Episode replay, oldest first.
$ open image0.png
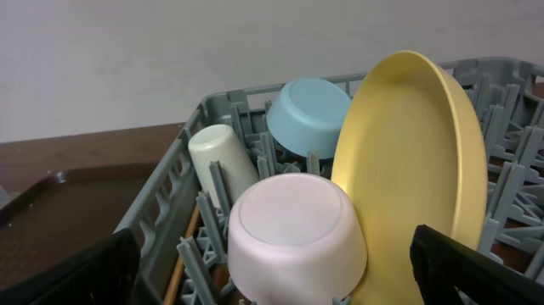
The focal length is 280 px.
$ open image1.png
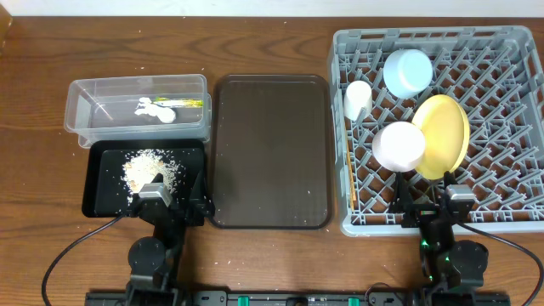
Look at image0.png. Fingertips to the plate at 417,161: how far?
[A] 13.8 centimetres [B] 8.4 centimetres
[A] 13.8 centimetres
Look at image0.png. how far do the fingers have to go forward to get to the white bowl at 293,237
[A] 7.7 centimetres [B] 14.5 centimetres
[A] 7.7 centimetres
